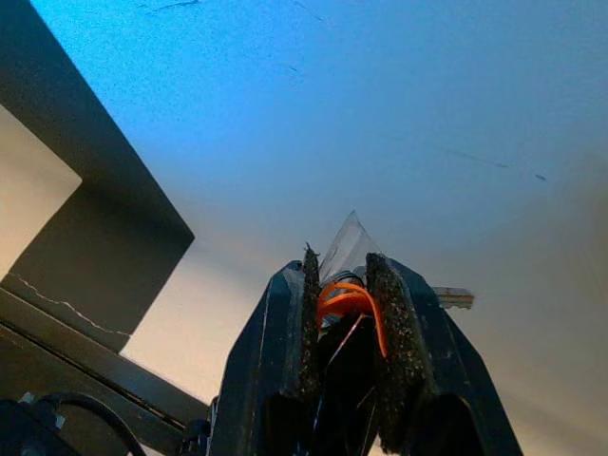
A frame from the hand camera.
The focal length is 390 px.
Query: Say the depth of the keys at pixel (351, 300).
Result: 9.2 cm or so.
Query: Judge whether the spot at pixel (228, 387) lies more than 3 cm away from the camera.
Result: yes
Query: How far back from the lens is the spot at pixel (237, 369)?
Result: Around 7.1 cm.
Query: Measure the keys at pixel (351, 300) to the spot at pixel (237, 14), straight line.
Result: Close to 16.8 cm.
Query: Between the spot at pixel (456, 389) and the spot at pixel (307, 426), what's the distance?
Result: Straight line: 2.6 cm.
